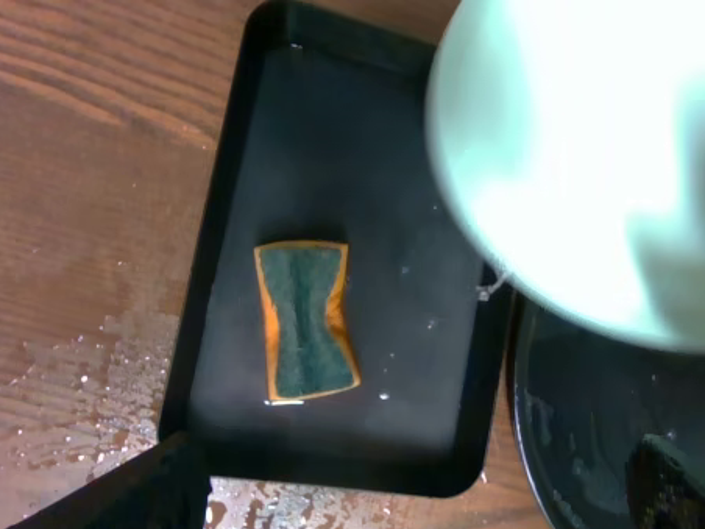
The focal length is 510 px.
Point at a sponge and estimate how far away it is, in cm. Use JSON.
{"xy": [312, 372], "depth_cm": 29.8}
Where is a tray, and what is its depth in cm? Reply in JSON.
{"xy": [323, 177], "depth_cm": 32.7}
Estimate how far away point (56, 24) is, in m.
0.292
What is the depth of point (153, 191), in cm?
30.3
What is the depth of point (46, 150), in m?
0.289
